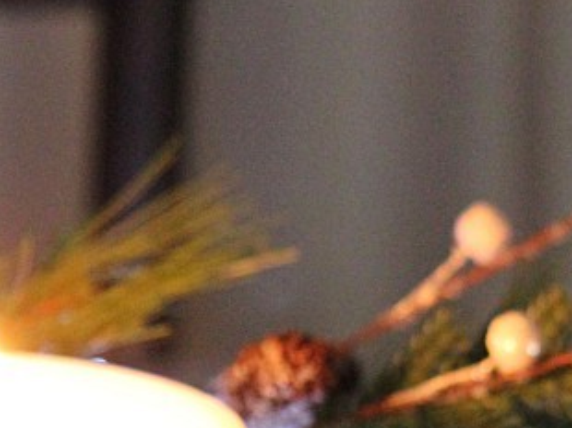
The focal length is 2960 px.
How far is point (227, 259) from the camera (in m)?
0.751
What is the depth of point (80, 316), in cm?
73.1
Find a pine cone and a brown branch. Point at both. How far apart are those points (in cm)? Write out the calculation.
Pine cone: pixel (283, 384), depth ~ 67.2 cm
Brown branch: pixel (550, 366), depth ~ 67.8 cm
Gap in the image plane ~ 6.1 cm
Depth gap = 67.8 - 67.2 = 0.6 cm
Straight-line distance = sqrt(gap in the image plane**2 + depth gap**2) = sqrt(6.1**2 + 0.6**2) = 6.1 cm
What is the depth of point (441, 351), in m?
0.712
